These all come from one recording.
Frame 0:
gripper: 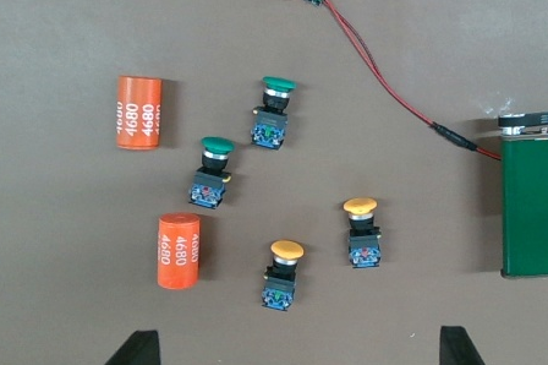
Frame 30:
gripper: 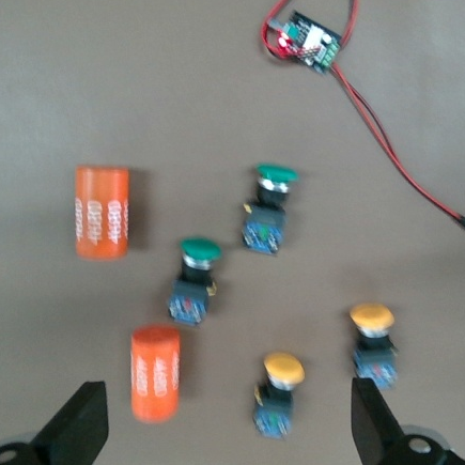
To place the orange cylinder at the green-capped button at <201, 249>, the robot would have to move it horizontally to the right in the image.
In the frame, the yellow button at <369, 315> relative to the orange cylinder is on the right.
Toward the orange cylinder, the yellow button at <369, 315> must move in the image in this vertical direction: up.
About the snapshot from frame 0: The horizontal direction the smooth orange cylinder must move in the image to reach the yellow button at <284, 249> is right.
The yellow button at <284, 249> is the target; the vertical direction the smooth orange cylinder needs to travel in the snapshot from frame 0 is down.
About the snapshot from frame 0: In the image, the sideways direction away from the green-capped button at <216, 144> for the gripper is right.
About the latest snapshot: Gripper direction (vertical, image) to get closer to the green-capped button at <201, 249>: up.
